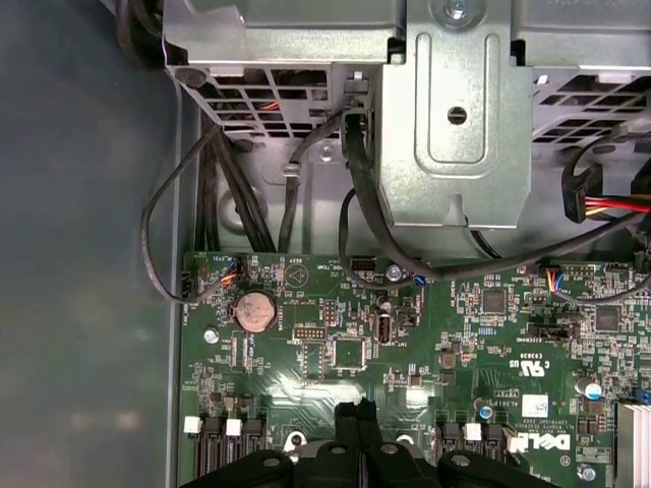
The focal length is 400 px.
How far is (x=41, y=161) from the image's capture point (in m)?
0.114

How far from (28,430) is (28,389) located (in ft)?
0.038

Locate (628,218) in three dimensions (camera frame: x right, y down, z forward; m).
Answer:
(0.141, -0.015, 0.185)

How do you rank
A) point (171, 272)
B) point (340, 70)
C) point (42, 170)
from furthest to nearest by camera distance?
point (171, 272) → point (340, 70) → point (42, 170)

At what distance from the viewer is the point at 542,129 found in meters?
0.192

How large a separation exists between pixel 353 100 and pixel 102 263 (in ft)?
0.372

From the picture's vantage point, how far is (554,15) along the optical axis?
0.128 m

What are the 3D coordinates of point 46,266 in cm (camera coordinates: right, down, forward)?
(-8.2, 0.5, 11.8)

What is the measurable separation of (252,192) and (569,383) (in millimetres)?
194

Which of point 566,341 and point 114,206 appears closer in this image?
point 114,206

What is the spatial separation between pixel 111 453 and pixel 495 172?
173 mm

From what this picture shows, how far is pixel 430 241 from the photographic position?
22.2 centimetres

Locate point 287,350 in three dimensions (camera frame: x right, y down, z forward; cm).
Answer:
(-1.9, 5.2, 21.0)

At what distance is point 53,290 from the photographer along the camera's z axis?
4.75 inches

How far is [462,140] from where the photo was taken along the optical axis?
0.419 ft

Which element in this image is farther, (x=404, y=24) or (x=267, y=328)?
(x=267, y=328)

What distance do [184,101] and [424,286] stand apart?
15.6 centimetres

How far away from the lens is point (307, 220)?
225 mm

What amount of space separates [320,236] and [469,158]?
0.362 feet

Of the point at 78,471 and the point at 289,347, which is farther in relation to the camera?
the point at 289,347

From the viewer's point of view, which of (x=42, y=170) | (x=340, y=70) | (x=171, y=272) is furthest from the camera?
(x=171, y=272)

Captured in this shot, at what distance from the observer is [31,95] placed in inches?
4.32

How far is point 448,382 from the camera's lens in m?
0.207
